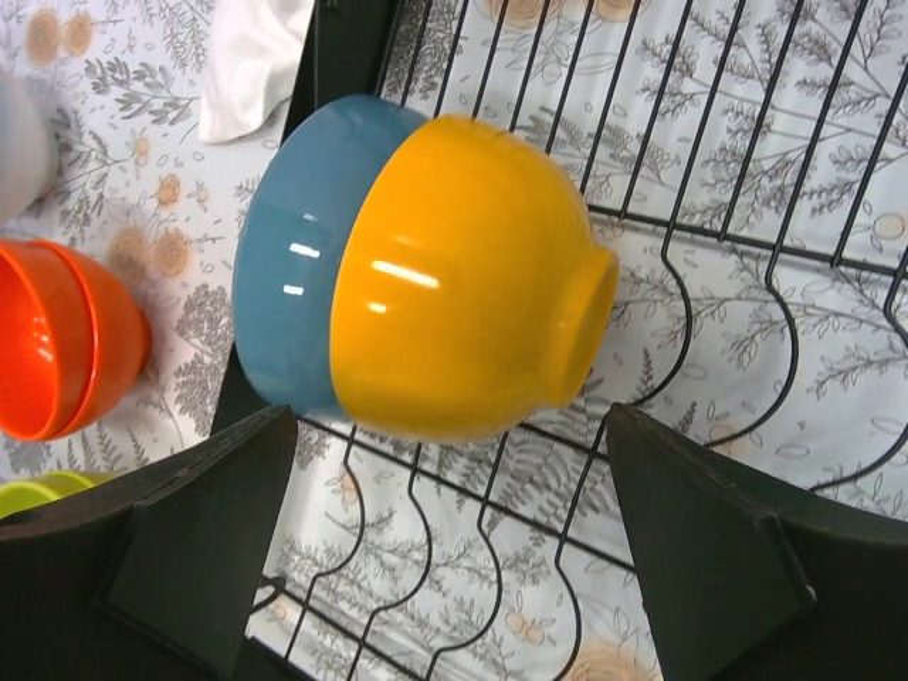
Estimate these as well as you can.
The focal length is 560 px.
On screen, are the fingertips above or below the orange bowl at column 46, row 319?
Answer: The fingertips appear below the orange bowl at column 46, row 319 in the image.
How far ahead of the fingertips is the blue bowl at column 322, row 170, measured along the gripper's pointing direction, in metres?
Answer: 0.05 m from the fingertips.
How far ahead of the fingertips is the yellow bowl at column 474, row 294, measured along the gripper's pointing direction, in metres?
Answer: 0.02 m from the fingertips.
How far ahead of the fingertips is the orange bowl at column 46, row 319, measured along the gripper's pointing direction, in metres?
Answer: 0.10 m from the fingertips.
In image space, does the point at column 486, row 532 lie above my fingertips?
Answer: No.
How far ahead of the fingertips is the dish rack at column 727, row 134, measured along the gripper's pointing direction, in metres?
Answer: 0.12 m from the fingertips.
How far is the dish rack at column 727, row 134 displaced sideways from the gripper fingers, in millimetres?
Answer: Looks like 106 mm to the right.
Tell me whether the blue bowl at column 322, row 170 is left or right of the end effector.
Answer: Left, no doubt.
